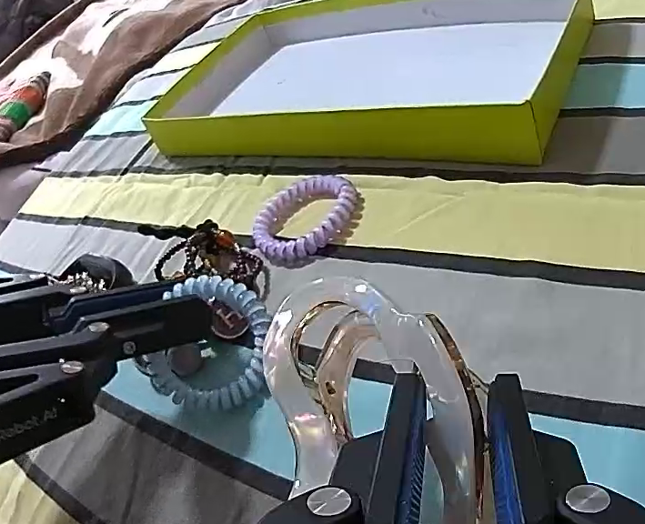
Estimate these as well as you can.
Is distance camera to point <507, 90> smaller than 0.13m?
no
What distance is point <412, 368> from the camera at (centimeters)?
It's 11.6cm away.
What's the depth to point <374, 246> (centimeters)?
24.2cm.
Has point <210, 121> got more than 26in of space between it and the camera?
no
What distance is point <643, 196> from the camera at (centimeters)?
Point <643, 196> sits about 19.4cm away.
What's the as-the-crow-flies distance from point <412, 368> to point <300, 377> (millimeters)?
The distance is about 36mm.
